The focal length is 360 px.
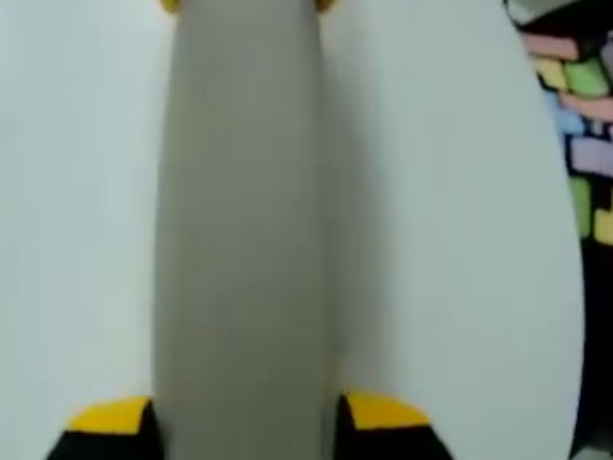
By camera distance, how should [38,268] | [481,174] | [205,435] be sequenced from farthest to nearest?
1. [481,174]
2. [38,268]
3. [205,435]

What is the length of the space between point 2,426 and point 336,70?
0.25 m

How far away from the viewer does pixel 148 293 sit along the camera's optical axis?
132mm

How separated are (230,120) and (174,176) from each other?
0.077ft

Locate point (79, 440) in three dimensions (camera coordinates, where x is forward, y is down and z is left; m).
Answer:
(0.064, 0.053, 0.054)

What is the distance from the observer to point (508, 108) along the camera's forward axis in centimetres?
18.1

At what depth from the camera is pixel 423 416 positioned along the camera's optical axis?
0.278 ft

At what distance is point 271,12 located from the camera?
11.2 centimetres

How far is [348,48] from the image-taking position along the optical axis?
6.75 inches

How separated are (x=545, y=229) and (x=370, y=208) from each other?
109 mm

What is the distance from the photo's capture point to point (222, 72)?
0.10 metres

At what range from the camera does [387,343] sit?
0.465ft

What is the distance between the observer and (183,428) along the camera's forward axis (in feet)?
0.27

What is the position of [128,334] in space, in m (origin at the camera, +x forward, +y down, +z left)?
(0.127, 0.043, 0.071)

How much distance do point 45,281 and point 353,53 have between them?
0.19 meters

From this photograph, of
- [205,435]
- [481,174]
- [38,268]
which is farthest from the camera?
[481,174]

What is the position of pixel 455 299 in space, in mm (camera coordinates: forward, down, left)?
(150, 30, -69)

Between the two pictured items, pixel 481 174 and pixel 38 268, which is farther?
pixel 481 174

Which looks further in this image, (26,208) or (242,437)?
(26,208)

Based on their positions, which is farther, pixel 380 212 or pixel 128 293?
pixel 380 212

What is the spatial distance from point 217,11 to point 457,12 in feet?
0.57

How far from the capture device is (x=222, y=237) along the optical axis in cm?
9.4

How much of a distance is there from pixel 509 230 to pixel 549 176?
0.05 metres
